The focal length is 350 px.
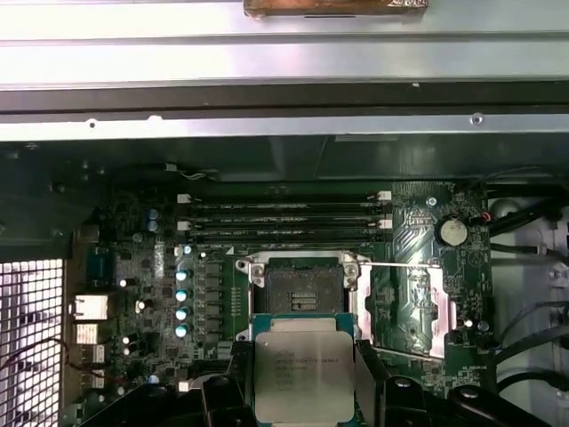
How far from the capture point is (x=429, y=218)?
0.887 feet

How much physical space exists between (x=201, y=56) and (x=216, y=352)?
0.24 meters

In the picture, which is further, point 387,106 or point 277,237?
point 277,237

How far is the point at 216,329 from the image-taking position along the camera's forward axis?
0.26m

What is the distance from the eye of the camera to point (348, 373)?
5.90 inches

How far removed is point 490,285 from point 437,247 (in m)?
0.05

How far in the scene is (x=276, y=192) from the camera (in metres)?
0.27

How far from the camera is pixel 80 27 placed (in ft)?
1.00

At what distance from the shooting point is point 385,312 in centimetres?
26.6

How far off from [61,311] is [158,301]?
0.06 metres

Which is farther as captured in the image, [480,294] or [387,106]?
[480,294]

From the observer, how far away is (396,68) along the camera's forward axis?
298 mm

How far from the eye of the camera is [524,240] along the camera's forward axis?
0.933ft

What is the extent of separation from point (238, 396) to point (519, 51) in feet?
1.14

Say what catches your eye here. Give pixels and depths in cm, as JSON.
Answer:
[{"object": "green motherboard", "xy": [141, 267], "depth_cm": 27.2}, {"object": "cpu cover", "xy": [413, 299], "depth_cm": 26.6}]

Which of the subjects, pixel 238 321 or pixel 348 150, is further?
pixel 238 321

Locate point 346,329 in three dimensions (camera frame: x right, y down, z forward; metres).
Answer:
(0.028, 0.050, 0.156)

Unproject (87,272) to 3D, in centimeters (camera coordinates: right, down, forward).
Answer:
(-14.4, 4.1, 25.9)
